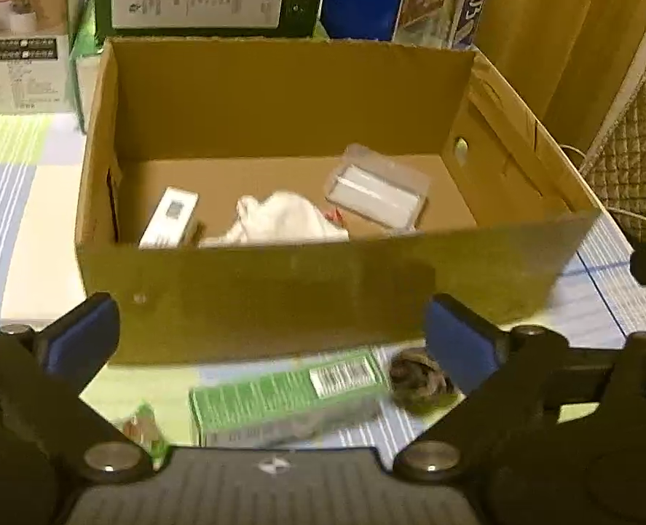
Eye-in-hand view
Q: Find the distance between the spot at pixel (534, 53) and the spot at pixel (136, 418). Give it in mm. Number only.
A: 858
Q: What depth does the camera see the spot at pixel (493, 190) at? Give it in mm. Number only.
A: 473
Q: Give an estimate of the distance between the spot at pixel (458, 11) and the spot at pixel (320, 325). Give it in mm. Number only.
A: 479
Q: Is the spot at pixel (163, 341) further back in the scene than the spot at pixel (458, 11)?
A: no
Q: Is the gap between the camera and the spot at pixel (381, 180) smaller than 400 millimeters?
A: no
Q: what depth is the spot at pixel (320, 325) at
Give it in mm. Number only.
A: 353
